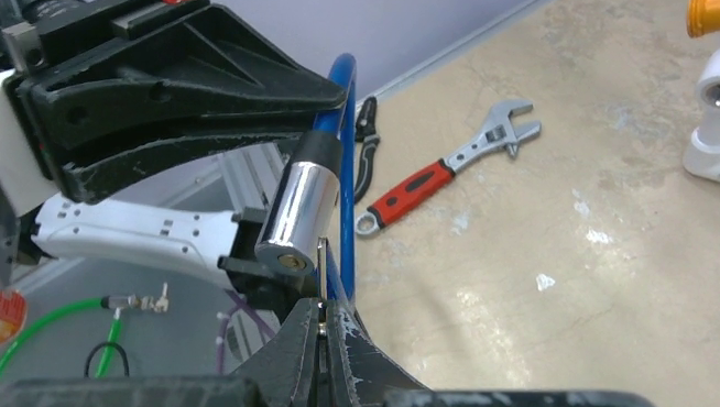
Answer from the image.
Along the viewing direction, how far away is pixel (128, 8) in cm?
20.2
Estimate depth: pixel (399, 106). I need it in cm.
66.9
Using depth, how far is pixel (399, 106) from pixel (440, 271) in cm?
25.9
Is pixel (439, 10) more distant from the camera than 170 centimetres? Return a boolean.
false
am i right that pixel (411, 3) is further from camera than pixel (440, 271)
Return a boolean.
true
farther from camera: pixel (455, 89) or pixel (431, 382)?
pixel (455, 89)
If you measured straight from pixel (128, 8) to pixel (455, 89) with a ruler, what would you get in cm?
50.6
